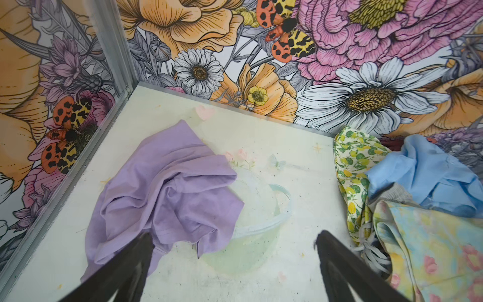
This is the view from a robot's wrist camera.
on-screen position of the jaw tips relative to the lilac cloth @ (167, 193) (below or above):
Below.
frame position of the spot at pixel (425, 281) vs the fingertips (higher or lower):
Lower.
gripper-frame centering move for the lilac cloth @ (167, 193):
Left by 11.4 cm; down by 11.2 cm.
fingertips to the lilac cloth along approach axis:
16.7 cm.
